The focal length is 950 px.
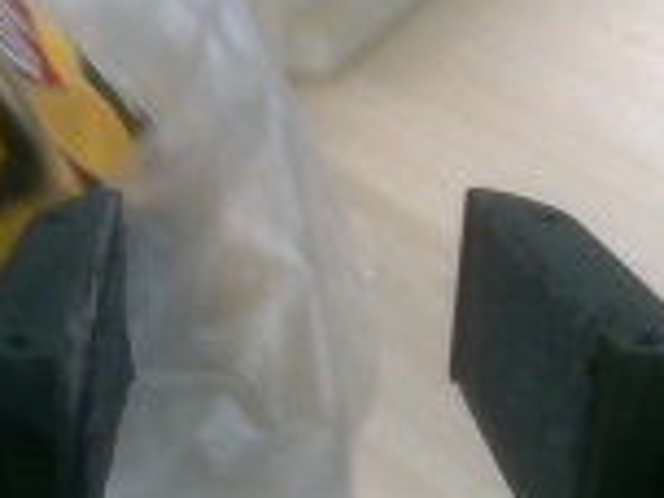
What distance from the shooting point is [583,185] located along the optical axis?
36.9 cm

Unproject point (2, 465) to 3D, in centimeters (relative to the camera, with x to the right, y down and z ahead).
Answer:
(-2.5, 1.6, 7.0)

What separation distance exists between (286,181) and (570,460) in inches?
10.80

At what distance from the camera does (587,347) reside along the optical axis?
7.7 cm

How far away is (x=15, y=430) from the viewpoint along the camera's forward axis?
0.07 metres

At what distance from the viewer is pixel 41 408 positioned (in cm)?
6.9

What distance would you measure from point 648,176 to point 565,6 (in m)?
0.10

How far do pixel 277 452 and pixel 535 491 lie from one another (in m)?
0.21

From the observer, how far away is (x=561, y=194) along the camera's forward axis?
0.37 m

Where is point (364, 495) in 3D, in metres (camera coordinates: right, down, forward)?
(0.009, 0.072, 0.287)

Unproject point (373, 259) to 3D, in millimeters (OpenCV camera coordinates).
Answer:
(13, 4, 342)

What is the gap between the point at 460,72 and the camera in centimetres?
40.3

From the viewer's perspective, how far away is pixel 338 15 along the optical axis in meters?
0.36

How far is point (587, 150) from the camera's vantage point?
0.38m

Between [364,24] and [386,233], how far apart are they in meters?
0.10

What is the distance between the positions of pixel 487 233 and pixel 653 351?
0.03 metres

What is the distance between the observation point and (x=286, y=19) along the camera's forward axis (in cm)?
35.7
